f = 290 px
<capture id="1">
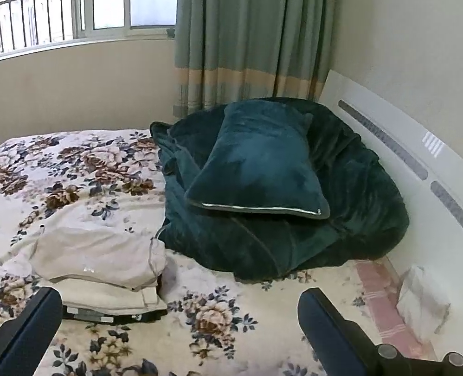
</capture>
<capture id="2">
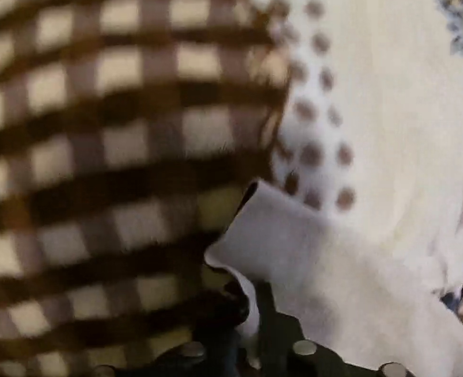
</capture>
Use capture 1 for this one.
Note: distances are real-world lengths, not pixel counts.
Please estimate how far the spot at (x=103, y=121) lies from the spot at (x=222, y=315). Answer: 1.46 meters
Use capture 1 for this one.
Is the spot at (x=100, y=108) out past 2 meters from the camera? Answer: No
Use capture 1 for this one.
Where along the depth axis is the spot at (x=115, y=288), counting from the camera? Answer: 0.65 meters
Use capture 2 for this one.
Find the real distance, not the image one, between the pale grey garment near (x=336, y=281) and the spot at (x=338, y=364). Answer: 0.06 meters
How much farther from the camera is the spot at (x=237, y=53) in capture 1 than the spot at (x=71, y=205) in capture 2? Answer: 1.32 meters
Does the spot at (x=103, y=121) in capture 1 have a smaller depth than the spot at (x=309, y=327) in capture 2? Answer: No
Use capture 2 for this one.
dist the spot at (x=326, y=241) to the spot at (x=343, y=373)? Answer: 0.07 meters
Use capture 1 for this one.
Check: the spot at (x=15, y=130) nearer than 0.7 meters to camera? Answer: No
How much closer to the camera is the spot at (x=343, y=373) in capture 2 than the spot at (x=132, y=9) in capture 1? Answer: 1.43 meters
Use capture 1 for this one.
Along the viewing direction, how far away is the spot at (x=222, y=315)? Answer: 0.71 meters
